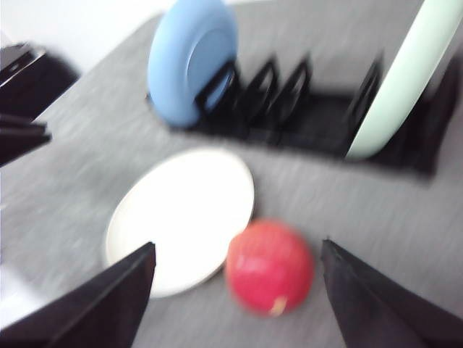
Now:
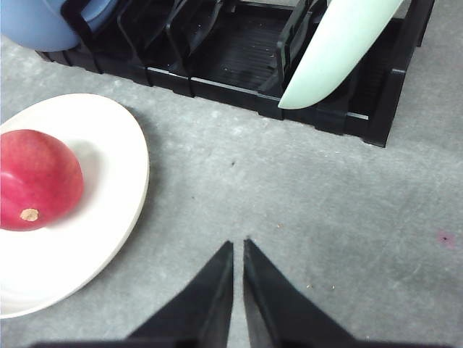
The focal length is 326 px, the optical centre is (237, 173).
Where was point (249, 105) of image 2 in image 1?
[324, 156]
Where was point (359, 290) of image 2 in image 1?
[418, 281]
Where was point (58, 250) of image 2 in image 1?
[188, 257]
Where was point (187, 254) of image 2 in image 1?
hidden
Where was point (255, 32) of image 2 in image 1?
[325, 108]
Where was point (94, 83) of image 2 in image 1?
[208, 147]
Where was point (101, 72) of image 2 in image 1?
[212, 140]
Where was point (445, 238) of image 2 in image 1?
out of view
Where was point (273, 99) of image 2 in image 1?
[342, 151]
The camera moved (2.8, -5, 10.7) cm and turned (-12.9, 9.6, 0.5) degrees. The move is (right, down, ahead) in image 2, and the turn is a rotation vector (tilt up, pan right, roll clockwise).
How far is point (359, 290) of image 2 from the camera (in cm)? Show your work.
In image 1: (418, 281)
Lens distortion: small
Without the rotation = (418, 281) rotated by (12.9, -9.6, -0.5) degrees = (346, 198)
Disparity in y = 198 - 290 = -92 px
Pixels from centre = 198 - 173 = 25 px
Depth = (focal length · move down - pixels from centre · move ahead) / disparity = (326 · (-5) - 25 · 10.7) / (-92) = (-1630 - 267.5) / (-92) = -1897.5 / (-92) = 20.6 cm
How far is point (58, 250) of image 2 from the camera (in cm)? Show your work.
In image 1: (188, 257)
Lens distortion: small
Without the rotation = (188, 257) rotated by (12.9, -9.6, -0.5) degrees = (133, 184)
Disparity in x = 133 - 58 = 75 px
Pixels from centre = 133 - 237 = -104 px
Depth = (focal length · move right - pixels from centre · move ahead) / disparity = (326 · 2.8 - (-104) · 10.7) / 75 = (912.8 - (-1112.8)) / 75 = 2025.6 / 75 = 27.0 cm
